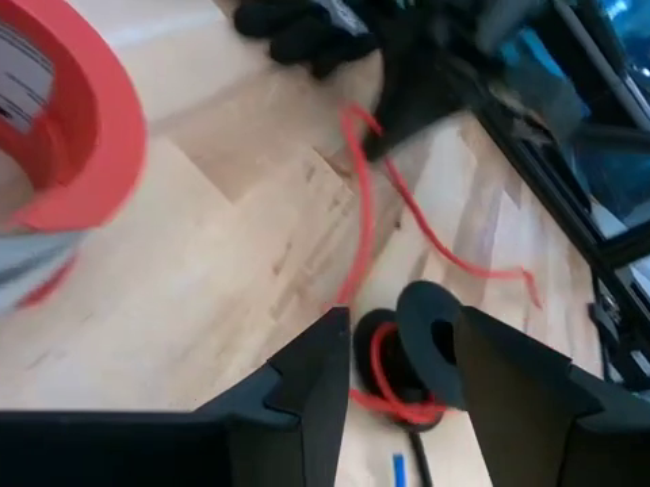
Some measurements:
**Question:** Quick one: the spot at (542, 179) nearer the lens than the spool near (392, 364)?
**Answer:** No

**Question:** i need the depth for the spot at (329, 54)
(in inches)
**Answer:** 12.2 inches

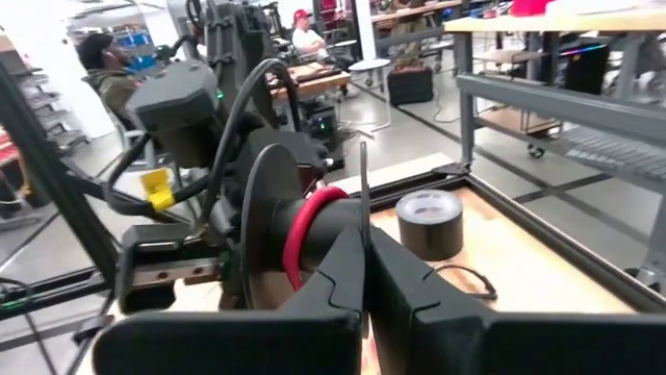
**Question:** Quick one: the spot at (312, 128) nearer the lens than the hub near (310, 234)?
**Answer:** No

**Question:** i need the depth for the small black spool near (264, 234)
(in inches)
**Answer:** 5.0 inches

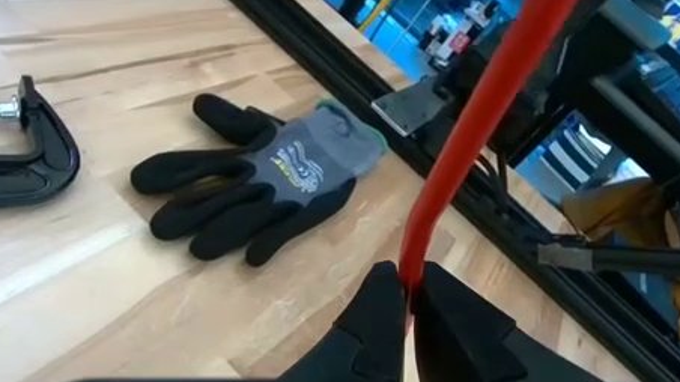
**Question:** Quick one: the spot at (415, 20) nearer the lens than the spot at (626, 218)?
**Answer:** No

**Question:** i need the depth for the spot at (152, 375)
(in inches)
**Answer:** 9.6 inches

